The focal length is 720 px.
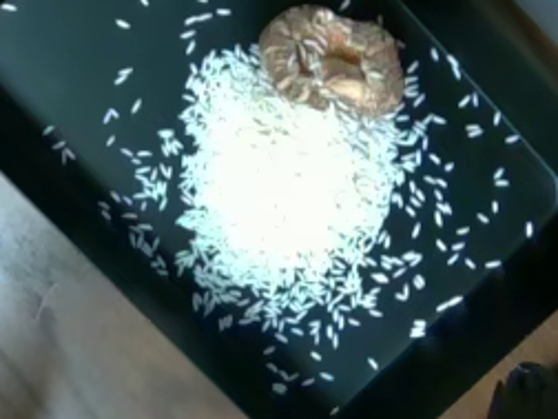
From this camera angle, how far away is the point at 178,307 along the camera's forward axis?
338mm

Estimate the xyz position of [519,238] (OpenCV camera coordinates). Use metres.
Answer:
(0.111, 0.013, 0.366)

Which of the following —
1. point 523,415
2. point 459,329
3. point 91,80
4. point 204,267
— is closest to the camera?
point 523,415

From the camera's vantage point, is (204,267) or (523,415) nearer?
(523,415)

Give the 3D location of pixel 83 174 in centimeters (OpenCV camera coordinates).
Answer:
(-8.9, -1.6, 31.9)

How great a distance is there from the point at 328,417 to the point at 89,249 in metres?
0.142

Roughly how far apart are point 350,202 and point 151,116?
0.100m

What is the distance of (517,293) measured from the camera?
35.9 cm

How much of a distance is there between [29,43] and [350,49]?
0.464 feet

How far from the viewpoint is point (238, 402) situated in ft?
1.070

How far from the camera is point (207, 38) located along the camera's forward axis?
318mm

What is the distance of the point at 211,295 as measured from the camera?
34.2 cm

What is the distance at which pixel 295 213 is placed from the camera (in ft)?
1.114

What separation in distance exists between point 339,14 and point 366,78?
34 millimetres

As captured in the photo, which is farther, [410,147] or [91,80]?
[410,147]

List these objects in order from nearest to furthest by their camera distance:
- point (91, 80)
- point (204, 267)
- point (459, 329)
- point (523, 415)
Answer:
point (523, 415), point (91, 80), point (204, 267), point (459, 329)

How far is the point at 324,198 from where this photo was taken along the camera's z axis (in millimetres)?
340

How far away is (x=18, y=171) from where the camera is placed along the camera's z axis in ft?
1.011

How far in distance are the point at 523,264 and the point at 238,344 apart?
5.50 inches

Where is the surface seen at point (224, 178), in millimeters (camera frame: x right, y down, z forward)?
(-26, -14, 330)

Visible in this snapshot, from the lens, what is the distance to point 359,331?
35.9 centimetres

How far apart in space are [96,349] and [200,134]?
0.374ft
